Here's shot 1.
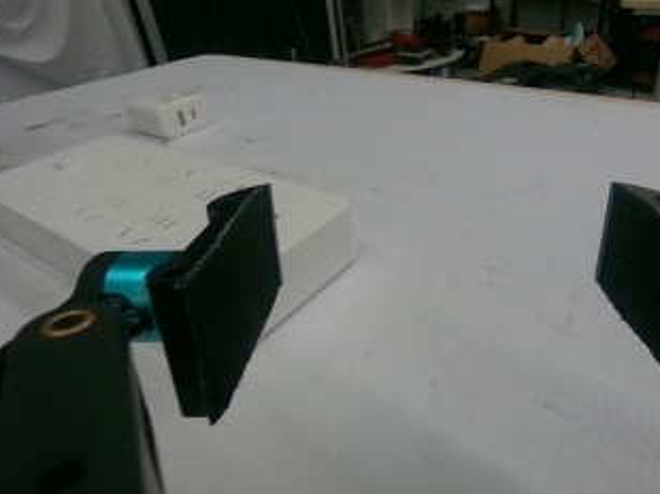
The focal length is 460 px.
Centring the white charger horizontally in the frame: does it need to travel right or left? right
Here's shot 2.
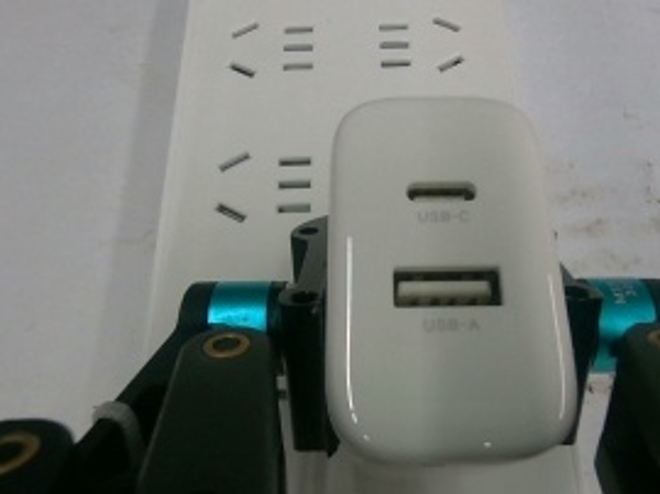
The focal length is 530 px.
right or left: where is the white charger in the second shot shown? right
